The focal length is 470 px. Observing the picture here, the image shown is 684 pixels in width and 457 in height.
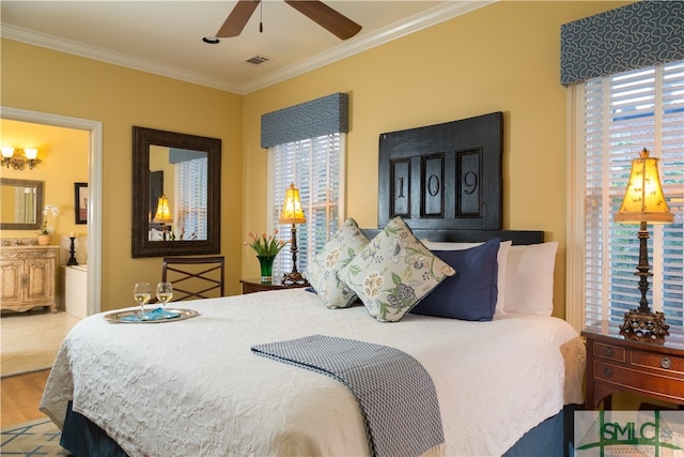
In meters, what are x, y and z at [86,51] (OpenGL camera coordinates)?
(-2.25, 1.55, -4.12)

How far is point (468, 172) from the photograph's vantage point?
3.14m

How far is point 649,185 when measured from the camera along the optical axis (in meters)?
2.17

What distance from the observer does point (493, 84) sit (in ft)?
10.2

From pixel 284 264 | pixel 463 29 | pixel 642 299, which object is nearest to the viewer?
pixel 642 299

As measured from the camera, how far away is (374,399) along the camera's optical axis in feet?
4.59

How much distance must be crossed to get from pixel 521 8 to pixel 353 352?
2.50m

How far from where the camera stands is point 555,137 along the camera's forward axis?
2.81m

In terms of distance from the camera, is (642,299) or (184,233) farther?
(184,233)

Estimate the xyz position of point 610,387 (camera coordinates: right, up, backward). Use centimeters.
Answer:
(122, -73, -214)

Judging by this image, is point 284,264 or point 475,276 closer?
point 475,276

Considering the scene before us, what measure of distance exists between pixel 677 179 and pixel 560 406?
1268 mm

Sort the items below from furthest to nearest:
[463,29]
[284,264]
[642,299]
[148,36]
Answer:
[284,264]
[148,36]
[463,29]
[642,299]

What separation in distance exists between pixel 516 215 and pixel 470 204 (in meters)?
0.30

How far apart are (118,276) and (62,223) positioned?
11.1ft

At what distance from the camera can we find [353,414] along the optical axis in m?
1.34

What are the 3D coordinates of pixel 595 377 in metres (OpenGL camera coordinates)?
(1.18, -0.69, -2.18)

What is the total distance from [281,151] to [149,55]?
1491mm

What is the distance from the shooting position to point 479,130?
10.2 feet

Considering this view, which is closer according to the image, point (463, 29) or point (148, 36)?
point (463, 29)

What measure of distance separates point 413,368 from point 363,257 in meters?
1.08

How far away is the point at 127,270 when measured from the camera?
445cm

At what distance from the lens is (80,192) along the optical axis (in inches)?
278
